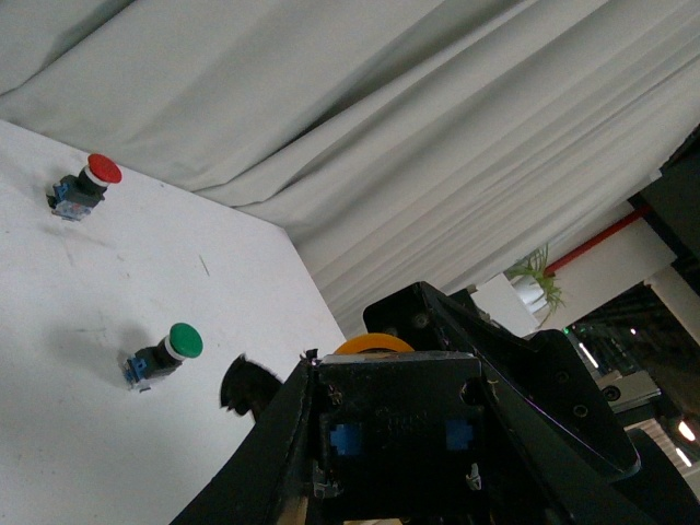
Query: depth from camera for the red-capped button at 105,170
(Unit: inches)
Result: ~18.2 in
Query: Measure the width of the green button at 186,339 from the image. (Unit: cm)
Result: ~3.7 cm
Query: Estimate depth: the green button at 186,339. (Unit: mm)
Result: ~413 mm
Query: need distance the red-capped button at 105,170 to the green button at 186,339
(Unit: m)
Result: ~0.208 m
